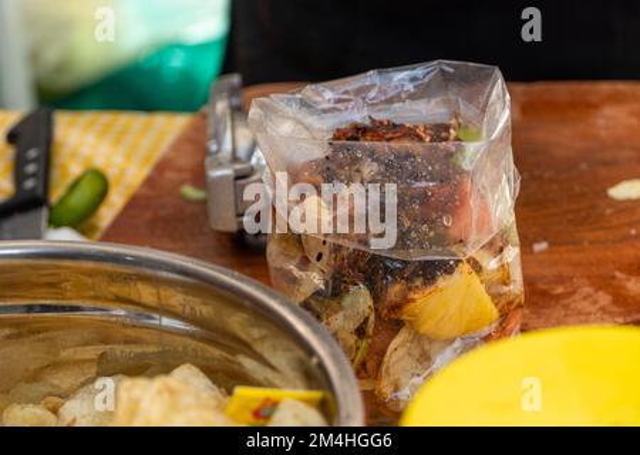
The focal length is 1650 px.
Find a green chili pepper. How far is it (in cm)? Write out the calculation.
Location: (80, 199)
Edges: (54, 226), (104, 175)
Apparent span = sqrt((104 - 54)^2 + (226 - 175)^2) = 71 px
Physical span ≈ 5.0 cm
Distance = focal length * physical span / apparent span = 1650 * 5.0 / 71 = 116.2 cm
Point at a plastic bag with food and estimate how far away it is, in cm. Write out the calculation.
Location: (397, 215)
Edges: (374, 73), (414, 391)
Apparent span = sqrt((414 - 374)^2 + (391 - 73)^2) = 321 px
Physical span ≈ 16.6 cm
Distance = focal length * physical span / apparent span = 1650 * 16.6 / 321 = 85.3 cm
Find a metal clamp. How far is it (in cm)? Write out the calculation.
Location: (229, 155)
Edges: (229, 74), (229, 231)
Apparent span = 231 - 74 = 157 px
Physical span ≈ 9.8 cm
Distance = focal length * physical span / apparent span = 1650 * 9.8 / 157 = 103.0 cm
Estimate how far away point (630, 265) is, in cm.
101.3
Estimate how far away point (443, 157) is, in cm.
85.3
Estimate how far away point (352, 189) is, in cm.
85.4
